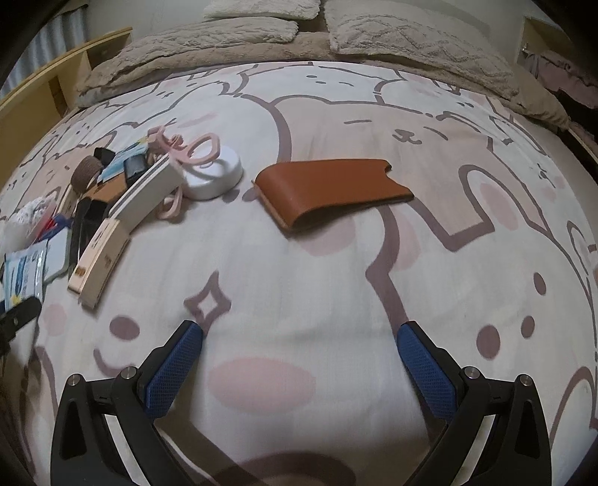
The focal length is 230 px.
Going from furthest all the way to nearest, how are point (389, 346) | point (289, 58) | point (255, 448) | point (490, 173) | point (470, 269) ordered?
point (289, 58), point (490, 173), point (470, 269), point (389, 346), point (255, 448)

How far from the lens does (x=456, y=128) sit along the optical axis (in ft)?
0.77

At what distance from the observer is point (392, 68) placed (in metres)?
0.42

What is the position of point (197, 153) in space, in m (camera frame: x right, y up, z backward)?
(-0.081, 0.082, -0.155)

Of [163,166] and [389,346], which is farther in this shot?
[163,166]

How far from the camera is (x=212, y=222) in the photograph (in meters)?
0.14

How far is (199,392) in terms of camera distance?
0.273ft

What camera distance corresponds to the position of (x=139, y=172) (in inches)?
5.60

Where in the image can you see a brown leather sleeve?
(332,188)

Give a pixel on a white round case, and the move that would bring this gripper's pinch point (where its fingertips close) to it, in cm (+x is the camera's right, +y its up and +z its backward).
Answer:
(212,176), offset (-6.2, 9.3, -1.6)

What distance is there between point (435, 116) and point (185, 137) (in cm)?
33.4

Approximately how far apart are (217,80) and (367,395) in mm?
517

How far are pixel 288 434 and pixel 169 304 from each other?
8.7cm

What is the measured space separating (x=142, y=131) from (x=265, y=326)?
0.34 m

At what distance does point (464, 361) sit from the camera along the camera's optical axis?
87 mm

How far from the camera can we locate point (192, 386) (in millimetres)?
85

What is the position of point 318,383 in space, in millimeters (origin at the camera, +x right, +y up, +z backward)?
(8, -54, -88)

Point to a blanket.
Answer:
(349, 274)

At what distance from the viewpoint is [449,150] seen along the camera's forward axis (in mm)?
198

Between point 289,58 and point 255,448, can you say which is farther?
point 289,58
